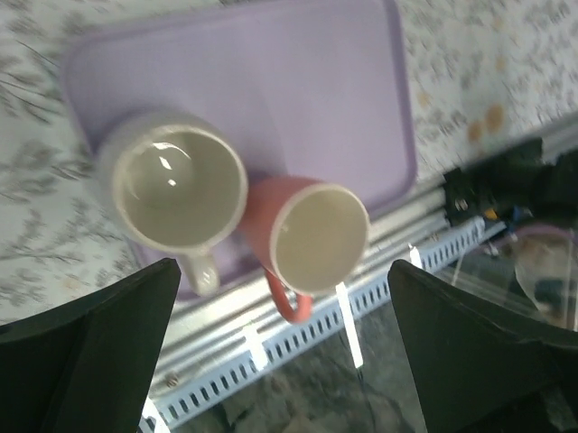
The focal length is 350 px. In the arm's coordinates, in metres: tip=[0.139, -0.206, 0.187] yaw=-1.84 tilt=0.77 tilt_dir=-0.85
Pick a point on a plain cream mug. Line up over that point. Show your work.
Plain cream mug: pixel (172, 178)
Where the gripper would land: (203, 207)
Offset right in the image: about -0.013 m
Offset up in the image: about 0.017 m
Image right, in the arm's axes = (cos(yaw), sin(yaw)) = (cos(-1.84), sin(-1.84)) = (-0.266, -0.964)
Image up, in the arm's axes = (-sin(yaw), cos(yaw)) = (0.964, -0.266)
Move = offset right * image right + offset up * image up = -0.013 * (-0.266, -0.964) + 0.017 * (0.964, -0.266) = (0.020, 0.008) m
New position = tip + move = (0.139, -0.206) + (0.020, 0.008) = (0.159, -0.198) m
Distance to move = sqrt(0.020^2 + 0.008^2) = 0.022 m
Lined up already (within 0.02 m)? 0.022 >= 0.02, so no
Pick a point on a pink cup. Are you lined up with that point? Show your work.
Pink cup: pixel (303, 225)
Where the gripper would land: (203, 207)
Offset right in the image: about 0.089 m
Offset up in the image: about -0.027 m
Image right, in the arm's axes = (cos(yaw), sin(yaw)) = (cos(-1.84), sin(-1.84)) = (-0.266, -0.964)
Image up, in the arm's axes = (-sin(yaw), cos(yaw)) = (0.964, -0.266)
Move = offset right * image right + offset up * image up = 0.089 * (-0.266, -0.964) + (-0.027) * (0.964, -0.266) = (-0.050, -0.079) m
New position = tip + move = (0.139, -0.206) + (-0.050, -0.079) = (0.089, -0.285) m
Distance to move = sqrt((-0.050)^2 + (-0.079)^2) = 0.093 m
Lined up (within 0.02 m)? 0.093 >= 0.02, so no
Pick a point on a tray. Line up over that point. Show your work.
Tray: pixel (300, 80)
Where the gripper would land: (203, 207)
Offset right in the image: about 0.107 m
Offset up in the image: about 0.099 m
Image right, in the arm's axes = (cos(yaw), sin(yaw)) = (cos(-1.84), sin(-1.84)) = (-0.266, -0.964)
Image up, in the arm's axes = (-sin(yaw), cos(yaw)) = (0.964, -0.266)
Move = offset right * image right + offset up * image up = 0.107 * (-0.266, -0.964) + 0.099 * (0.964, -0.266) = (0.067, -0.129) m
New position = tip + move = (0.139, -0.206) + (0.067, -0.129) = (0.206, -0.335) m
Distance to move = sqrt(0.067^2 + (-0.129)^2) = 0.145 m
Lined up already (within 0.02 m)? 0.145 >= 0.02, so no
